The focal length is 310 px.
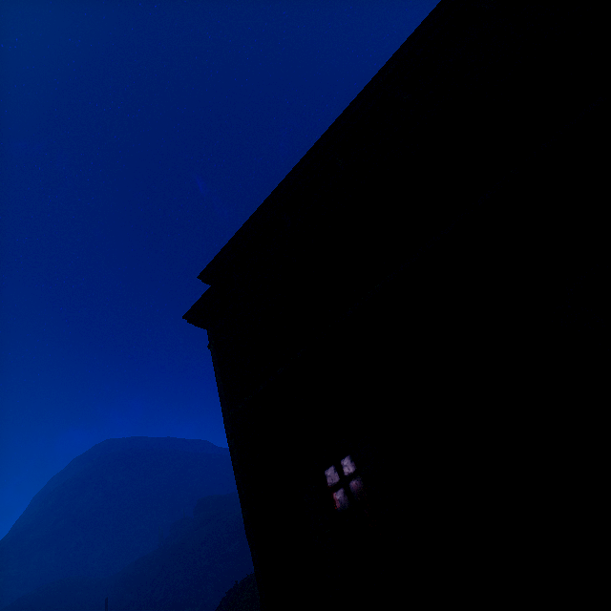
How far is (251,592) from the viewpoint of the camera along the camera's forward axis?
1939 cm

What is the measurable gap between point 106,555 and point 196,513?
28420mm

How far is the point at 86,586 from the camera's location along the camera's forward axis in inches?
2248

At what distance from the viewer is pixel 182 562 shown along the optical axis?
5009 cm

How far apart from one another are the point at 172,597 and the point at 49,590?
29.7m

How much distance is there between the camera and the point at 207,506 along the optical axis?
6262cm

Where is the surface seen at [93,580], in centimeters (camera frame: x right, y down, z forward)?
(-4089, 5302, 5881)

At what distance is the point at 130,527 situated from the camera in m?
76.7

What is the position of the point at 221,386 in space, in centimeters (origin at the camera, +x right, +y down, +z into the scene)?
(-181, 175, 662)

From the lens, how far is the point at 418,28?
5.98 m

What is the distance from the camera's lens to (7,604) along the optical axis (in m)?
60.5

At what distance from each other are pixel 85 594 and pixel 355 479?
79.0 m

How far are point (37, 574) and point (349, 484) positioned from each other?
100066mm

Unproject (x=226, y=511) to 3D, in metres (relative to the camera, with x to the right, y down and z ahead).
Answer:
(-15.52, 40.53, 60.19)

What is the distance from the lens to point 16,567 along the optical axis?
224ft

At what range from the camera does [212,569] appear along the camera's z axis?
47.3 metres
